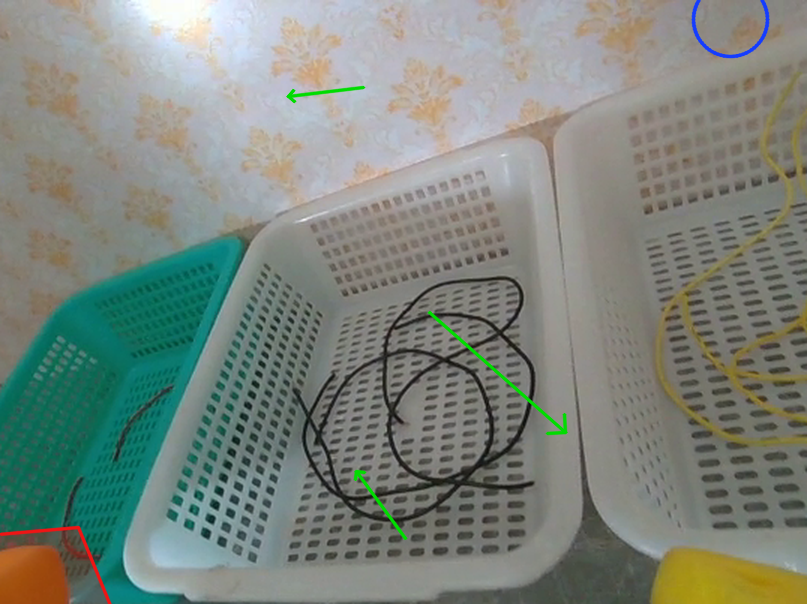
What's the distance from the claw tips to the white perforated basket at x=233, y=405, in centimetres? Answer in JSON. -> {"result_cm": 36.1}
